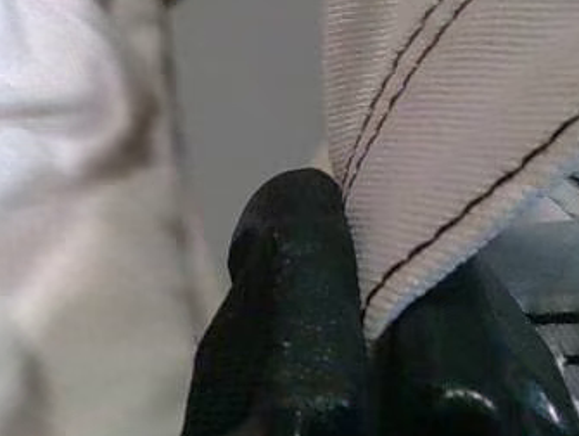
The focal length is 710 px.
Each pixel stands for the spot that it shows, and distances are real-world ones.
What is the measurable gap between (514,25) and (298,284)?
32 mm

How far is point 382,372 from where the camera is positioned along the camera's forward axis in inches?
2.58

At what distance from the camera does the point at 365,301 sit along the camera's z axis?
69mm

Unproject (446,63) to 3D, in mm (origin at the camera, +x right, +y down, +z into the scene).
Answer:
(16, -16, 70)

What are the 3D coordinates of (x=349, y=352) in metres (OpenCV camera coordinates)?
(0.005, 0.012, 0.063)

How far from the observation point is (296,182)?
0.083 m

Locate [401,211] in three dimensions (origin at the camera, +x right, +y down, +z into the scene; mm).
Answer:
(11, -1, 68)

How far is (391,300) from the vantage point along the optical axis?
6.6 centimetres

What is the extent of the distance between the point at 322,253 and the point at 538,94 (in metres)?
0.025

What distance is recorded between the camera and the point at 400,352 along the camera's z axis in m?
0.064

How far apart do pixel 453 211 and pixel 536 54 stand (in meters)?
0.016

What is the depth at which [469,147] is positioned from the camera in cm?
6.4

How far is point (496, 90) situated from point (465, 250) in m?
0.015

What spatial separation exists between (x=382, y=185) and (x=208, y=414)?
0.092 feet

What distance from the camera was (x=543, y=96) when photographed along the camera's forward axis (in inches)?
2.34

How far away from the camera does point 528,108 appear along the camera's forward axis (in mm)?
60

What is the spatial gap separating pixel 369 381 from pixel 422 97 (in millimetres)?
29

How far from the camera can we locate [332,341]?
0.062 meters
